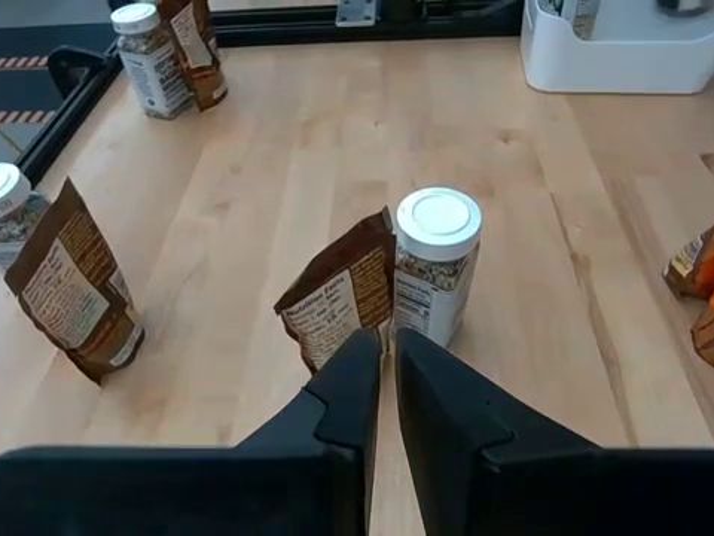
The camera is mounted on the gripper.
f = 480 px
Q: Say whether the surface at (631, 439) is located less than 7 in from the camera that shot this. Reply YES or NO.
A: NO
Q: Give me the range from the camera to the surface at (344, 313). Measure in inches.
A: 9.7 in
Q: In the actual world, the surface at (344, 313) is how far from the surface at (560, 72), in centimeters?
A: 40.0 cm
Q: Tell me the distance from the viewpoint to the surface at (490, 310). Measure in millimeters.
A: 342 mm
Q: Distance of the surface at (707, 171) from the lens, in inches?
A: 16.9 in
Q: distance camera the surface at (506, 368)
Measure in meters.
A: 0.312 m
